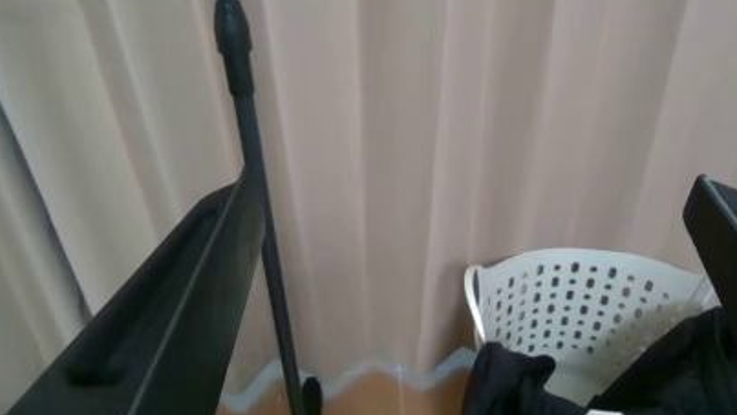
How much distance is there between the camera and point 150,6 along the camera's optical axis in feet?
2.646

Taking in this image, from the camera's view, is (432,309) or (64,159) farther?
(432,309)

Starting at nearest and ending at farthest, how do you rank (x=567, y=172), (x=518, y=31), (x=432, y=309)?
(x=518, y=31)
(x=567, y=172)
(x=432, y=309)

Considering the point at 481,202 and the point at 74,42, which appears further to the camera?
the point at 481,202

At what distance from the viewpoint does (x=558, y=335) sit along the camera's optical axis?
1.202 metres

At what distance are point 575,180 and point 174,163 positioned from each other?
2.105 feet

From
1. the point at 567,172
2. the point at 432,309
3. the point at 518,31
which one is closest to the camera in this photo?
the point at 518,31

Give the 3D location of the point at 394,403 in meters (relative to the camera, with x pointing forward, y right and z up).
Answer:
(1.222, 0.056, -0.404)

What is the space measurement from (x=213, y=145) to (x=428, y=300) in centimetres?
47.7

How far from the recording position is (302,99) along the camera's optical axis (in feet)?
2.877

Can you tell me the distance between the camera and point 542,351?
47.96 inches

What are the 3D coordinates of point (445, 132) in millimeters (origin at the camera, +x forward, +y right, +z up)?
(913, 120, 114)

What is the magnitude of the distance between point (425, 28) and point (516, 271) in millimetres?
494

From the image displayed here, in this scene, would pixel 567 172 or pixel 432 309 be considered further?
pixel 432 309

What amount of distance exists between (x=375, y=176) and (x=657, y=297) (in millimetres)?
567

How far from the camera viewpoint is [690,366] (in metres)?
0.823

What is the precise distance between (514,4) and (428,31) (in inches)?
4.89

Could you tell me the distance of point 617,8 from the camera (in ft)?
2.651

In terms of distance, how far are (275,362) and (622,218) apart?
0.765 meters

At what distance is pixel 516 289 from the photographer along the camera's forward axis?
1113 millimetres

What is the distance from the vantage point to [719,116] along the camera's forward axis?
0.904 metres

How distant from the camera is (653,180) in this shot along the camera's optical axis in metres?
0.985

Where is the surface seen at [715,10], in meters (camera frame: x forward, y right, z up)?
(0.801, 0.490, 0.279)
